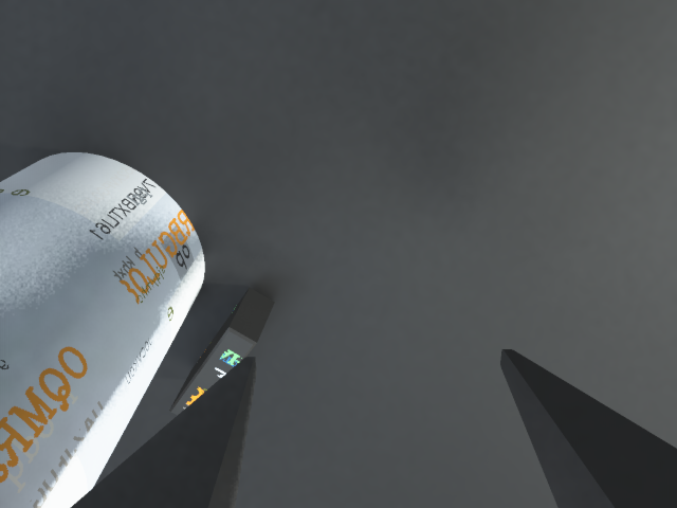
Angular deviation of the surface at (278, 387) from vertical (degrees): 90 deg
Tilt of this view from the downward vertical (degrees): 36 deg
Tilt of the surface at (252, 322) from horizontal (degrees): 90 deg
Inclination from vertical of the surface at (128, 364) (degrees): 3 deg
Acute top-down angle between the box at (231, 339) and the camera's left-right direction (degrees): 58 deg
